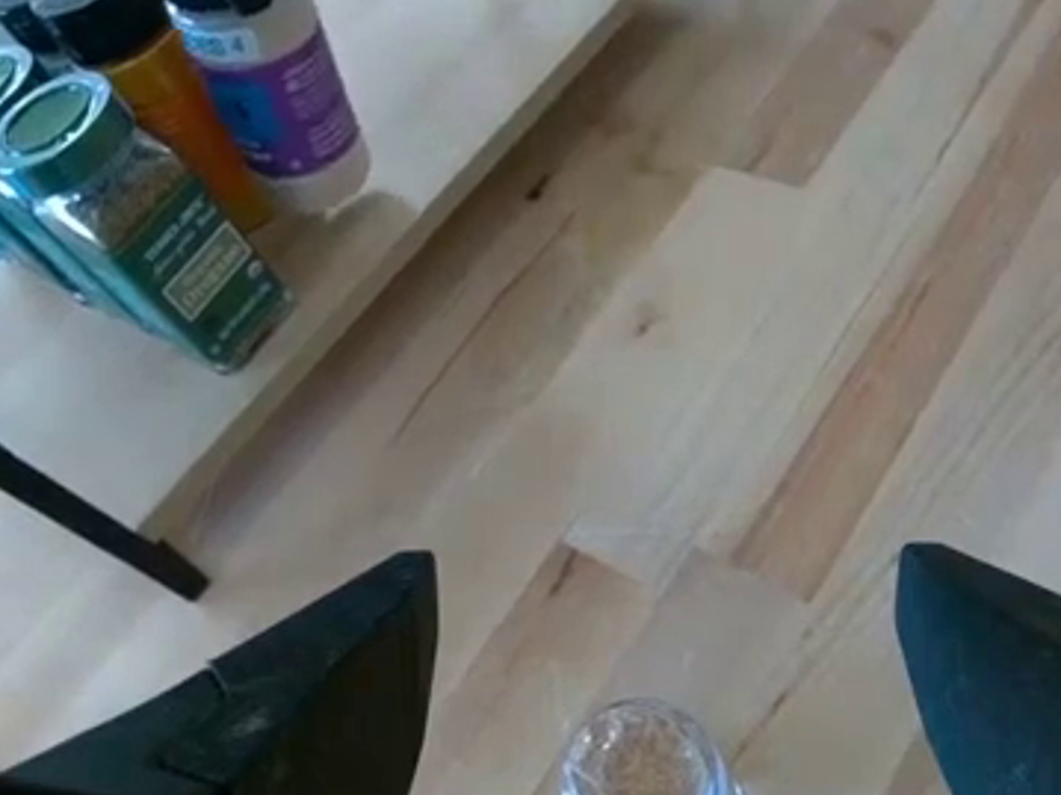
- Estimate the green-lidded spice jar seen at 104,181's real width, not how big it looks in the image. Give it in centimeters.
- About 4.2 cm
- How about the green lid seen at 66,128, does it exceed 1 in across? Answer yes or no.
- Yes
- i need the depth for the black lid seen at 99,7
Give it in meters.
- About 0.330 m
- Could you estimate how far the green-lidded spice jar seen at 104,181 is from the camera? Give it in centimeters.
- About 29.9 cm
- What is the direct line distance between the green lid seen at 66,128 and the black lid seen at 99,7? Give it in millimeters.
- About 70 mm
